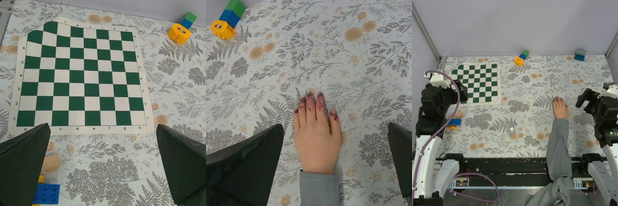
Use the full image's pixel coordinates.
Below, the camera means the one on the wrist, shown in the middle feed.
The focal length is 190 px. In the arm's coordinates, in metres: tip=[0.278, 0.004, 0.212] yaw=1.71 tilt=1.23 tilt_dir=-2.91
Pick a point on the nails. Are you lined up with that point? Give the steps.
Nails: at (309, 98)
Going straight down, the gripper lands at: (367, 152)
Error right in the picture ~ -0.109 m
Error up in the picture ~ 0.110 m
Picture right, in the arm's axes = (cos(yaw), sin(yaw)) = (cos(1.71), sin(1.71)) = (-0.139, 0.990)
Picture up, in the arm's axes = (-sin(yaw), cos(yaw)) = (-0.990, -0.139)
Move = error right * picture right + error up * picture up = -0.109 * (-0.139, 0.990) + 0.110 * (-0.990, -0.139) = (-0.094, -0.123) m
New position = tip + move = (0.278, 0.004) + (-0.094, -0.123) = (0.184, -0.119) m
Distance to move = sqrt((-0.094)**2 + (-0.123)**2) = 0.155 m
Lined up (within 0.02 m)? 0.155 >= 0.02, so no
